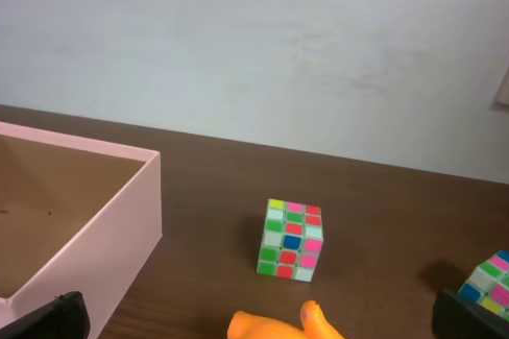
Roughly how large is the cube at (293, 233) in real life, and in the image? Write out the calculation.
True size ≈ 7.7 cm
Edge pixels: (285, 278), (299, 203)
Apparent size = √((299 - 285)² + (278 - 203)²) = 76 px
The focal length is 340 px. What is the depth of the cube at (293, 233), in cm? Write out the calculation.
Depth = focal length · true size / apparent size = 340 · 7.7 / 76 = 34.4 cm
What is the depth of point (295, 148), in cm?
62.8
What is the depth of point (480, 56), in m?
0.515
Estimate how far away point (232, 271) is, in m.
0.341
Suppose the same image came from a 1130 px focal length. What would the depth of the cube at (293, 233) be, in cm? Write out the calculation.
Depth = focal length · true size / apparent size = 1130 · 7.7 / 76 = 114.5 cm
